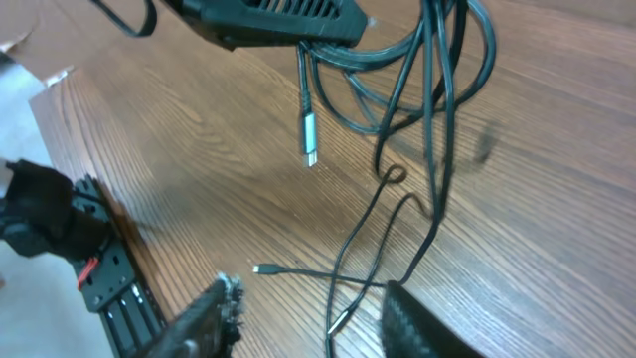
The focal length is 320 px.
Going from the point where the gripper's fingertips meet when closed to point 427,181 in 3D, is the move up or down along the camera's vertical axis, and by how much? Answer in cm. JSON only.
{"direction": "up", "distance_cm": 2.9}

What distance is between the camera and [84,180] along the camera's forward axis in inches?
21.44

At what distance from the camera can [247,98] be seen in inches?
22.83

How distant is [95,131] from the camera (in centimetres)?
64.0

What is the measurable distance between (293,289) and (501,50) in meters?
0.47

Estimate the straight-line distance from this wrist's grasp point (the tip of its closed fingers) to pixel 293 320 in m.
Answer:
0.30

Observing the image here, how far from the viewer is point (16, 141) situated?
2.280 ft

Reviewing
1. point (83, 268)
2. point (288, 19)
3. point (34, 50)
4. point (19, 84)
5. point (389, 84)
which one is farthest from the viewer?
point (19, 84)

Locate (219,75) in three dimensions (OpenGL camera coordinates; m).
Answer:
(-0.191, 0.203, -0.638)

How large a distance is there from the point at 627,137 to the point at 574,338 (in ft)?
0.83

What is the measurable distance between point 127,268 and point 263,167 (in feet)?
0.74

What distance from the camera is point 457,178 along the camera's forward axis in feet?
1.33

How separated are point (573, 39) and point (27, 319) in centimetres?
89.0

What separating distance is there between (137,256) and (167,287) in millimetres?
78

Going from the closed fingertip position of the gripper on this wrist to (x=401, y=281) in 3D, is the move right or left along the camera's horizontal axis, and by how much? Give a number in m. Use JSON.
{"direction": "right", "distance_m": 0.097}

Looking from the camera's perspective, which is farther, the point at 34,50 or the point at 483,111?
the point at 34,50

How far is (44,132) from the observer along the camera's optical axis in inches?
26.96

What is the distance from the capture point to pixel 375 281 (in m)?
0.37

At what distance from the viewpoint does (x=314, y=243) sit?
407 mm

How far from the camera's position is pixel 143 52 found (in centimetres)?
76.0

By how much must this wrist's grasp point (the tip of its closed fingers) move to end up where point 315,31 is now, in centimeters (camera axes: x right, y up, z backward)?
(0.0, 11.0, -7.1)

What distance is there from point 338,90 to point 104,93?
1.744 feet

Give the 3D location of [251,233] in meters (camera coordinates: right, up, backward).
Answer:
(-0.085, -0.075, -0.435)

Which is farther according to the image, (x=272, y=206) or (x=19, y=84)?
(x=19, y=84)

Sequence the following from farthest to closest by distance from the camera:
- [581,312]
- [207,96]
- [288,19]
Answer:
[207,96]
[581,312]
[288,19]

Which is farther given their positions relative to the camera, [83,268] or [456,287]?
[83,268]

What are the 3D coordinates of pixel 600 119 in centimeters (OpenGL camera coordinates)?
(36.0, 7.2, -40.3)
